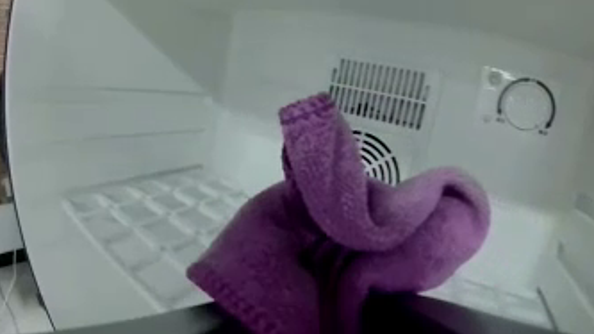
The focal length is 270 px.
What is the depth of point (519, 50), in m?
0.17
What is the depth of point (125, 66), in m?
0.18
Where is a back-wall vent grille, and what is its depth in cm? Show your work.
Location: (368, 91)
Endpoints: (330, 83), (427, 102)
Apparent size = √((427 − 330)² + (102 − 83)²) = 99 px
Real size ≈ 8.4 cm
Depth = focal length × real size / apparent size = 270 × 8.4 / 99 = 22.9 cm
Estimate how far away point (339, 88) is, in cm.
23.1
